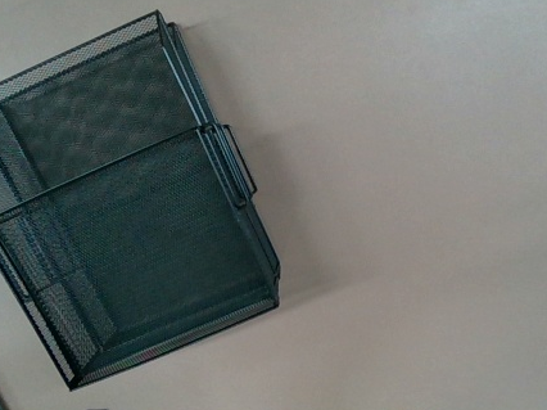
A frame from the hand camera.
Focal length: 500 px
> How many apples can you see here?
None
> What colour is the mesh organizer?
Black or dark green
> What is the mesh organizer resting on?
It is resting on a plain, pale surface.
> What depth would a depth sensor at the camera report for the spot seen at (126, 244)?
Roughly 650 mm
